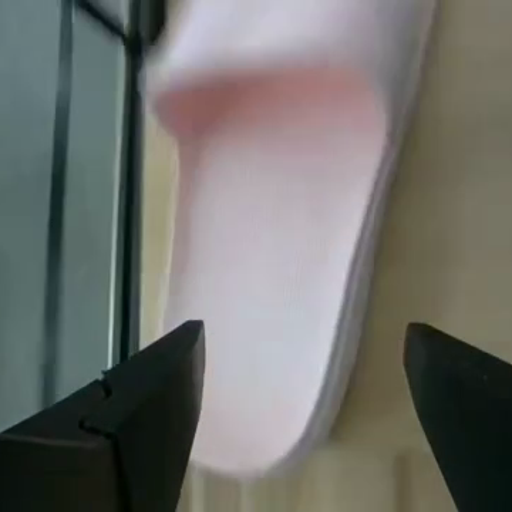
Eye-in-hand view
How far should you strafe to line up with the pink slide near (282, 243)? Report lengths in millimetres. Just the number. Count left as positive.
2
How far forward, along the gripper's axis, is the pink slide near (282, 243) from the tips of the jaws? Report lengths in millimetres. Just the number.
112
